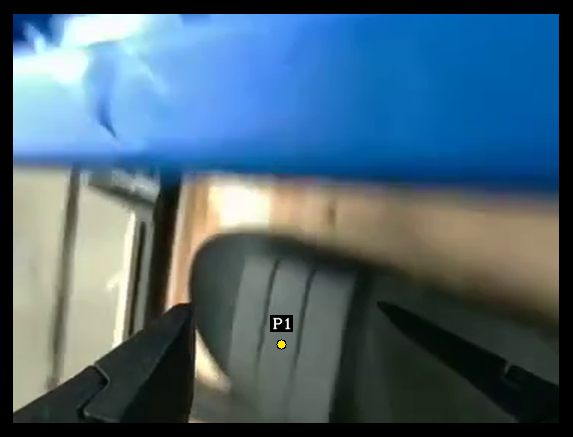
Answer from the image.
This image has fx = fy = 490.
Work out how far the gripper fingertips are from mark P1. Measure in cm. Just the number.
11.7
